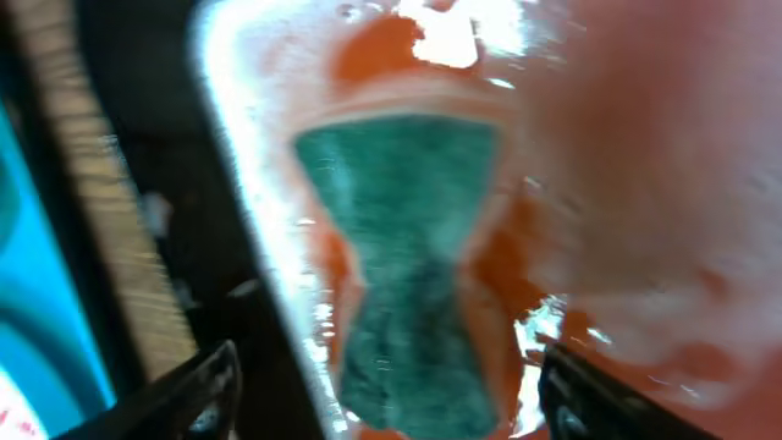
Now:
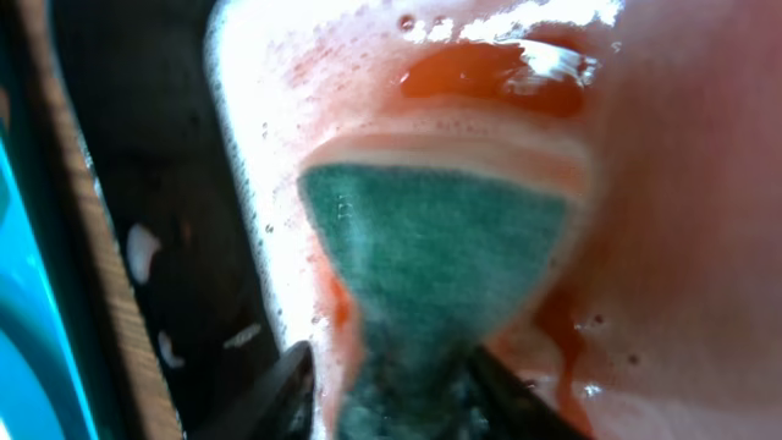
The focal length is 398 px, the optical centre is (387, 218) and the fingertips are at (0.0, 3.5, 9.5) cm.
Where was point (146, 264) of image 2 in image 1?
[162, 222]
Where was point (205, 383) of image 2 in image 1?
[213, 324]
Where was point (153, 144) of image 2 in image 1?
[154, 128]
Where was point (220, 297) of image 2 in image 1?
[223, 253]
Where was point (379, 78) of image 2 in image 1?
[331, 59]
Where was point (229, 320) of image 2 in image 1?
[228, 276]
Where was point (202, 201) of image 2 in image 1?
[198, 175]
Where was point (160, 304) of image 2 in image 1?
[176, 256]
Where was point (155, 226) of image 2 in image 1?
[166, 193]
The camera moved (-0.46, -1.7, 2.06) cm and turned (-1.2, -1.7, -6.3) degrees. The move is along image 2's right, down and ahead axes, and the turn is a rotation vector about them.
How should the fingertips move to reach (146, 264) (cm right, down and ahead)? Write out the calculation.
Same point in image 1: (162, 222)
Lens distortion: small
With the camera's turn undone = (162, 222) rotated by (1.2, 1.7, 6.3) degrees = (179, 190)
Disparity in y = 190 − 264 = -74 px
Pixels from centre = 190 − 218 = -28 px
Depth = (focal length × move down − pixels from centre × move ahead) ÷ disparity = (398 × (-1.7) − (-28) × 2.06) ÷ (-74) = (-676.6 − (-57.68)) ÷ (-74) = -618.92 ÷ (-74) = 8.4 cm
Right of the camera = (x − centre x) × depth ÷ focal length = (146 − 387) × 8.4 ÷ 398 = -5.1 cm
Down from the camera = (y − centre y) × depth ÷ focal length = (264 − 218) × 8.4 ÷ 398 = 1.0 cm
From the fingertips = (right, down, depth) − fingertips = (-5.1, 1.0, 8.4) − (0.0, 3.5, 9.5) = (-5.1, -2.5, -1.1) cm
Between the fingers? no
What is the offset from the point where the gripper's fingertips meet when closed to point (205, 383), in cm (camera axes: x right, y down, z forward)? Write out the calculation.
Same point in image 1: (213, 324)
Lens distortion: small
With the camera's turn undone = (213, 324) rotated by (1.2, 1.7, 6.3) degrees = (218, 295)
Disparity in y = 295 − 383 = -88 px
Pixels from centre = 295 − 218 = 77 px
Depth = (focal length × move down − pixels from centre × move ahead) ÷ disparity = (398 × (-1.7) − 77 × 2.06) ÷ (-88) = (-676.6 − 158.62) ÷ (-88) = -835.22 ÷ (-88) = 9.5 cm
Right of the camera = (x − centre x) × depth ÷ focal length = (205 − 387) × 9.5 ÷ 398 = -4.3 cm
Down from the camera = (y − centre y) × depth ÷ focal length = (383 − 218) × 9.5 ÷ 398 = 3.9 cm
From the fingertips = (right, down, depth) − fingertips = (-4.3, 3.9, 9.5) − (0.0, 3.5, 9.5) = (-4.3, 0.4, 0.0) cm
Between the fingers? maybe
